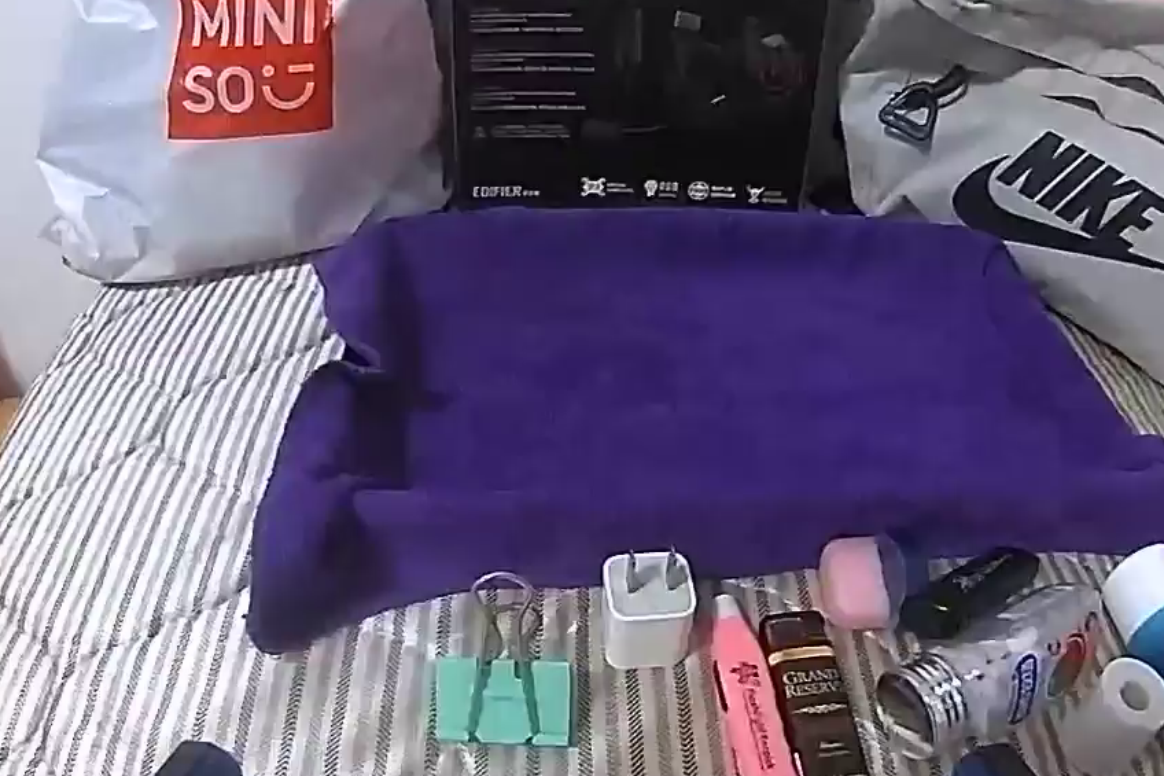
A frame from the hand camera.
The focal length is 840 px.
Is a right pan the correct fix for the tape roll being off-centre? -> yes
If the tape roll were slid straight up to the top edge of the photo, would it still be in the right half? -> yes
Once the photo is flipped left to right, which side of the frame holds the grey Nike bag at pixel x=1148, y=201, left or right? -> left
